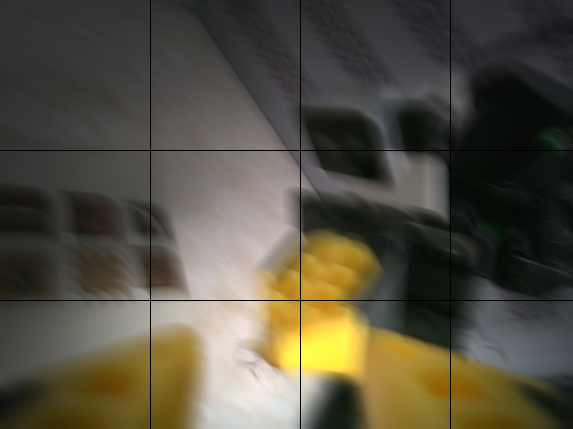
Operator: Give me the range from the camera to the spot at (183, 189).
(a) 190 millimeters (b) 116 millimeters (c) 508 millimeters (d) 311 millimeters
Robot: c
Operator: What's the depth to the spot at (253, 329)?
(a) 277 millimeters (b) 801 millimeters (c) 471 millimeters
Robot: c
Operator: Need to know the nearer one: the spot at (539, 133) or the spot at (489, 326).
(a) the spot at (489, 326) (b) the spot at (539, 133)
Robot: b
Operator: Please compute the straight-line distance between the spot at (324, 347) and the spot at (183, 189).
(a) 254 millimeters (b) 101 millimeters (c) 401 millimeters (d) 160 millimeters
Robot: c
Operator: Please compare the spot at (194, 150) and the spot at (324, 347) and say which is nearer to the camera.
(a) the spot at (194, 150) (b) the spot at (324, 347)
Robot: b
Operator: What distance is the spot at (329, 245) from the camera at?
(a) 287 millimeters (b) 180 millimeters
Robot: b
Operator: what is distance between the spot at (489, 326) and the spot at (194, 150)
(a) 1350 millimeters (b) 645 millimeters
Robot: b
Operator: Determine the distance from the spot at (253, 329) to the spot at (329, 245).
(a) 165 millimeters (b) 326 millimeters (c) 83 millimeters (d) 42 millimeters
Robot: b
